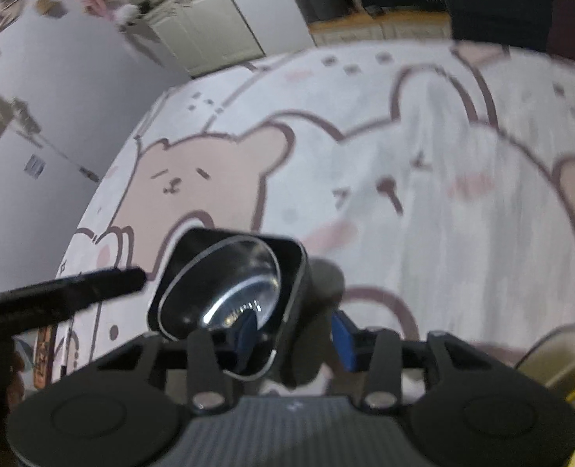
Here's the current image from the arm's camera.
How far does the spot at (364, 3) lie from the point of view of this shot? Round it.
57 in from the camera.
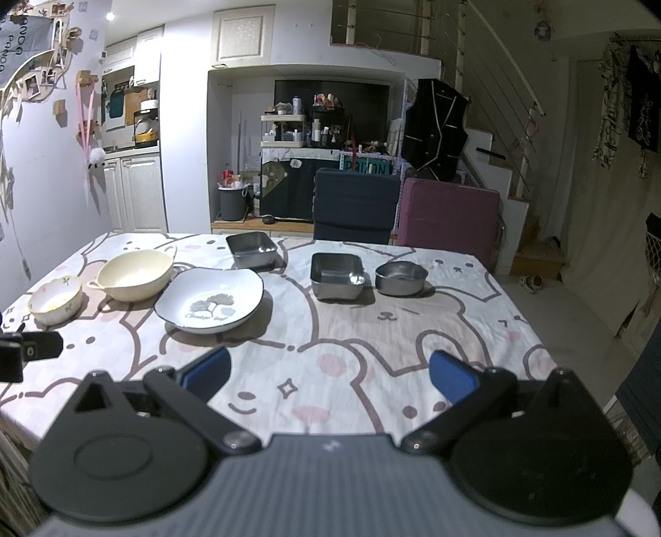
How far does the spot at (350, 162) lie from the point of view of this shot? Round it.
85 in from the camera.
